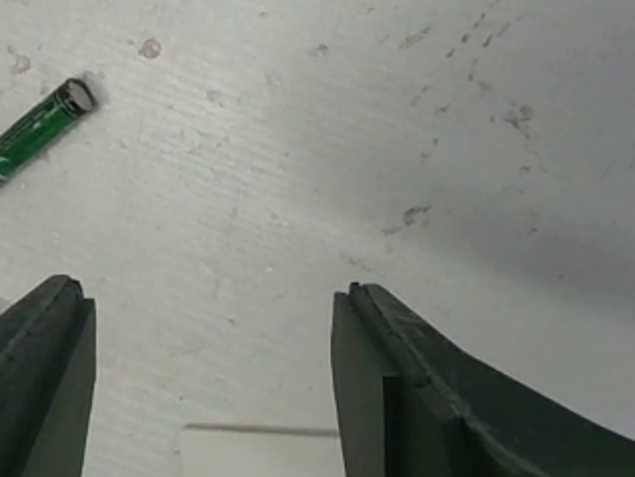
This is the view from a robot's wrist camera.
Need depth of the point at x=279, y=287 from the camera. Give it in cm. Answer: Close to 23.0 cm.
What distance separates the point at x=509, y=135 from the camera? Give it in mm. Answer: About 206 mm.
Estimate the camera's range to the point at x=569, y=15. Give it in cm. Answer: 19.5 cm, roughly.
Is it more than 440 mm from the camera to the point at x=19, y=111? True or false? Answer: false
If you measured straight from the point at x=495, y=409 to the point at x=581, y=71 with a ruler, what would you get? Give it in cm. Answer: Around 12.6 cm.
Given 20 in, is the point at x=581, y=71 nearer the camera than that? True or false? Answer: true
